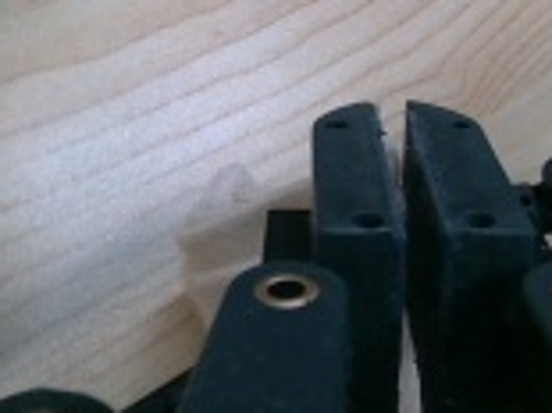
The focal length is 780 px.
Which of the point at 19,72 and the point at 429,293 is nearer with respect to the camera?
the point at 429,293

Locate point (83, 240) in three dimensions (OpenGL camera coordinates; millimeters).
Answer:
(-39, -7, -162)

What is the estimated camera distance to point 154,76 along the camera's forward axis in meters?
0.189

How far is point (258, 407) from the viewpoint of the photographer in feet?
0.193

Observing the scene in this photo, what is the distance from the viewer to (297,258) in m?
0.087

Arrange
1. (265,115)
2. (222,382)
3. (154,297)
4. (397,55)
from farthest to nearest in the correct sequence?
(397,55)
(265,115)
(154,297)
(222,382)

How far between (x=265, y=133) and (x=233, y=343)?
0.130 m

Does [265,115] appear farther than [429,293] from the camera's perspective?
Yes

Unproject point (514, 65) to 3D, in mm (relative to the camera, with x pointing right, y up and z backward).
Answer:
(75, 44, -238)

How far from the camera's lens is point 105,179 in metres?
0.171

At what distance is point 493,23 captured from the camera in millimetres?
245

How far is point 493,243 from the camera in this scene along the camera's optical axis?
7.6 cm

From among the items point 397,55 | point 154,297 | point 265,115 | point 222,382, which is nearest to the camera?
point 222,382

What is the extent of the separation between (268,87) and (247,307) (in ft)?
0.446

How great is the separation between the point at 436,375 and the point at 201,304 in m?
0.089

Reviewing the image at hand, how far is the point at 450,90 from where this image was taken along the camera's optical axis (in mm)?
222

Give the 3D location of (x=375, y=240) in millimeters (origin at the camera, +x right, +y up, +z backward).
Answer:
(10, -3, -78)

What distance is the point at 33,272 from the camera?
0.156 meters

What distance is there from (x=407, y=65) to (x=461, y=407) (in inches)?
6.08

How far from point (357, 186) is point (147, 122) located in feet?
0.344

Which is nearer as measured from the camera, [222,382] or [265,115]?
[222,382]

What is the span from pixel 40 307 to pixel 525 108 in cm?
15.0

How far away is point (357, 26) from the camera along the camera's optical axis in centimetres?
22.2
